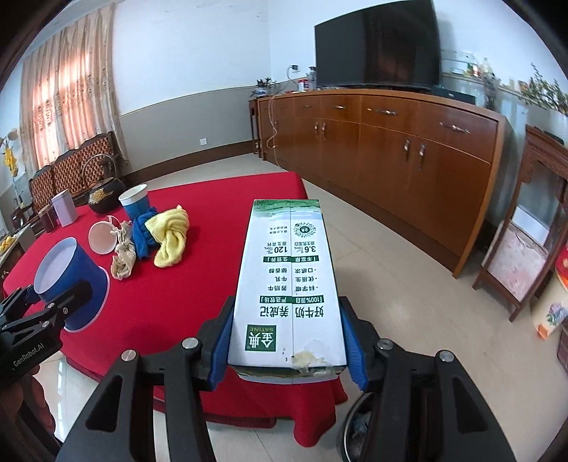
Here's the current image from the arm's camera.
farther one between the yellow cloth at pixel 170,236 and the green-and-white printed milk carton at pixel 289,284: the yellow cloth
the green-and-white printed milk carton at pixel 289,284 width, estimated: 5 cm
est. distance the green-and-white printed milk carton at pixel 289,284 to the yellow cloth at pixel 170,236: 28 cm
